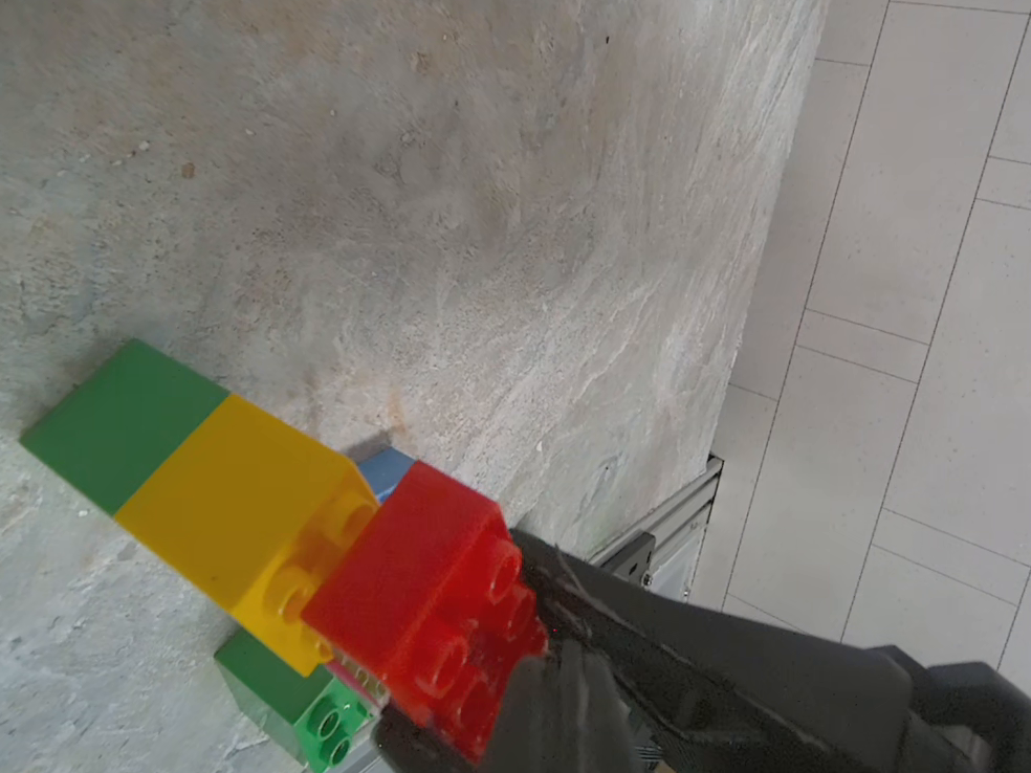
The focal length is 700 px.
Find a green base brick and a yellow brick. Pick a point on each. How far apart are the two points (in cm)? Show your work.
Green base brick: pixel (312, 710), depth ≈ 20.5 cm
Yellow brick: pixel (256, 505), depth ≈ 13.1 cm
Gap across the image ≈ 7.9 cm
Depth gap = 20.5 - 13.1 = 7.4 cm
Total distance = √(gap across the image² + depth gap²) = √(7.9² + 7.4²) = 10.8 cm
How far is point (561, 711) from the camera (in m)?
0.082
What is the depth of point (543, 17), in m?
0.275
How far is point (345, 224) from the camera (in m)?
0.215
